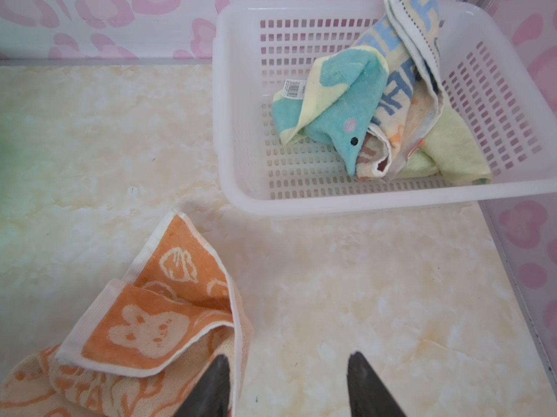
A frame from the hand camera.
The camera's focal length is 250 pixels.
Determine whether the unfolded towels at (x=350, y=105) is down or up from the white basket at (x=358, y=206) in the image.
up
Hey, can you tell whether the gripper is left or right of the unfolded towels at (x=350, y=105) in this picture?
left
To line up with the white basket at (x=358, y=206), should the gripper head left or head right?
right
